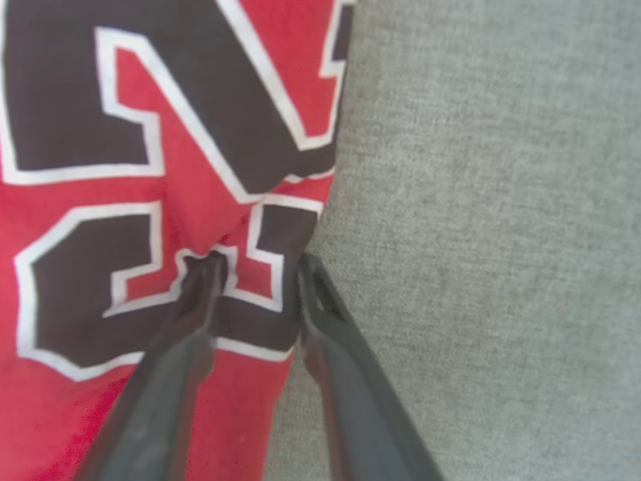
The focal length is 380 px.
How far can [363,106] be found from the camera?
0.09 m

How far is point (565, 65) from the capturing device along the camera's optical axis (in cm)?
9.5

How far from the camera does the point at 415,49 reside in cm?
9.2

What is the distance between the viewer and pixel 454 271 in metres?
0.10

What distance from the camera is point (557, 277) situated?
0.10 m

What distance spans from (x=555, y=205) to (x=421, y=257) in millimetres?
34

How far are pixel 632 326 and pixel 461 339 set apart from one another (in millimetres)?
44

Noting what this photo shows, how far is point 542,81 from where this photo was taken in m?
0.10

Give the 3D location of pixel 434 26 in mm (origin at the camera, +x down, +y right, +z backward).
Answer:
(-49, 26, -92)

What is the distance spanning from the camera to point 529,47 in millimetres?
94

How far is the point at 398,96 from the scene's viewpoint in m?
0.09

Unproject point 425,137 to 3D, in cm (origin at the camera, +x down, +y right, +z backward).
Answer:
(-2.4, 2.4, -9.5)

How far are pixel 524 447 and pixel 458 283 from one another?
0.05 m

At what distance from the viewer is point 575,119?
0.10 meters

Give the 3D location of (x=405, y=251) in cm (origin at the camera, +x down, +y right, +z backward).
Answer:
(0.3, 2.1, -9.9)

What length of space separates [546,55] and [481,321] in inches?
2.54

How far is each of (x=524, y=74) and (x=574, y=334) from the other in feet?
0.22

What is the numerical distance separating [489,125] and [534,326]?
52 millimetres
